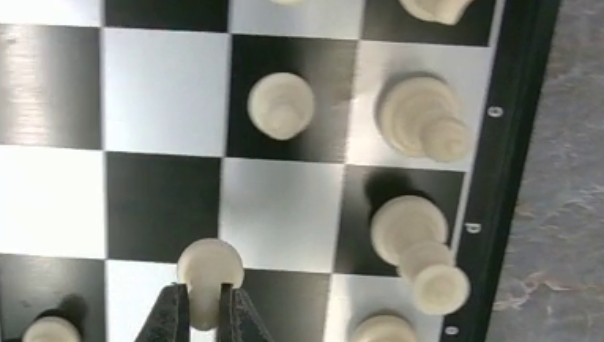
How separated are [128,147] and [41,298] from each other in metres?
0.053

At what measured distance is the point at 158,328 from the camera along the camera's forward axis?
112 mm

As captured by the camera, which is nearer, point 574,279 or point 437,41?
point 437,41

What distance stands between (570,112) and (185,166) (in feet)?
0.348

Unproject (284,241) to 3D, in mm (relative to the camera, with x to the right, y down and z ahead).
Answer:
(-5, 20, 186)

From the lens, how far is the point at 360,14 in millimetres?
169

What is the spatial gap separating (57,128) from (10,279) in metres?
0.048

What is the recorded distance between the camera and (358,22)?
0.170 m

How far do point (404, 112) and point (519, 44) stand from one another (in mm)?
33

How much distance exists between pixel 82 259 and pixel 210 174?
44 millimetres

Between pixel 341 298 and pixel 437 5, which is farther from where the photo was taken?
pixel 341 298

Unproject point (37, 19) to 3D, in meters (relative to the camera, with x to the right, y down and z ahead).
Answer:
(-0.065, -0.037, 0.164)

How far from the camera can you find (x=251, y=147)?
0.177 metres

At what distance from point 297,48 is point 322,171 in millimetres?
32

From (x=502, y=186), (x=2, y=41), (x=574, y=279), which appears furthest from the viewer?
(x=574, y=279)

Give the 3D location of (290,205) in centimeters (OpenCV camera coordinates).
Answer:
(-0.3, 0.9, 18.3)

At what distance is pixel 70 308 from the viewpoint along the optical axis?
0.188 meters

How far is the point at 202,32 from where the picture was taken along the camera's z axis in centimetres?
16.8

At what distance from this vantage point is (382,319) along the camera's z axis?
19.1 cm

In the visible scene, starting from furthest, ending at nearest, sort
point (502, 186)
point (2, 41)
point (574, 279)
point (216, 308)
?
1. point (574, 279)
2. point (502, 186)
3. point (2, 41)
4. point (216, 308)

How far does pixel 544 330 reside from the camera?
218 mm

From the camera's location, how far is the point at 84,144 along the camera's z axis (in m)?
0.174

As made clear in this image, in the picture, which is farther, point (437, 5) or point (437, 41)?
point (437, 41)
